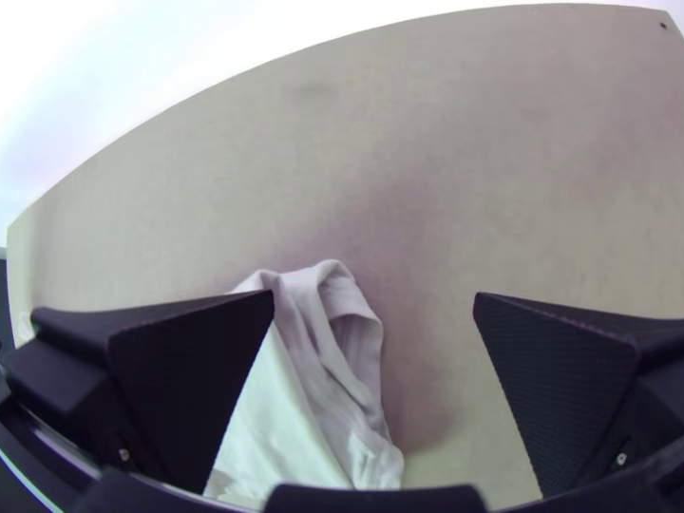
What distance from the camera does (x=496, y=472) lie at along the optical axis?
154 mm

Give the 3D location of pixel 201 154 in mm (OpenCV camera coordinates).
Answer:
(-109, -75, 226)

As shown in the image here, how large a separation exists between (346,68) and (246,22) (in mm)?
100

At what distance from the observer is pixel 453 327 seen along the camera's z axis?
0.544 ft

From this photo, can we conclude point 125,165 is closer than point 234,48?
No

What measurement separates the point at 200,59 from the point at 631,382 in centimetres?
30.7

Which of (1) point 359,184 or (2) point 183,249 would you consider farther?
(2) point 183,249

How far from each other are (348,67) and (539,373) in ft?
0.659

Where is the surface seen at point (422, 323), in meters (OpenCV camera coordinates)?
(0.043, 0.037, 0.172)

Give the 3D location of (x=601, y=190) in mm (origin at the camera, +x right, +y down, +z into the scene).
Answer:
(144, -33, 137)

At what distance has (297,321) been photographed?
5.72 inches

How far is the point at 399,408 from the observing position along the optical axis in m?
0.175

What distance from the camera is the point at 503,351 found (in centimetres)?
8.6

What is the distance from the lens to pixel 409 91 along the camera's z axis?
17.5 centimetres

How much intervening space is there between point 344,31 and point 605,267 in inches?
9.00

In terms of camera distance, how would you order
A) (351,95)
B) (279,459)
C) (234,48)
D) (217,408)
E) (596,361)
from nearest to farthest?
(596,361) < (217,408) < (279,459) < (351,95) < (234,48)

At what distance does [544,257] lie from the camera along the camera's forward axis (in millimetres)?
150

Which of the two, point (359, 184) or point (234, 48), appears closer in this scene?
point (359, 184)

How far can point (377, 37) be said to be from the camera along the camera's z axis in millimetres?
182

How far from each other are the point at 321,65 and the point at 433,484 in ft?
0.944

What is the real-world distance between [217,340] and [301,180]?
0.137 metres

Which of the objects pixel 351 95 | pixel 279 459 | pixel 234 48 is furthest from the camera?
pixel 234 48

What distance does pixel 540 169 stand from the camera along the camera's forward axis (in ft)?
0.492
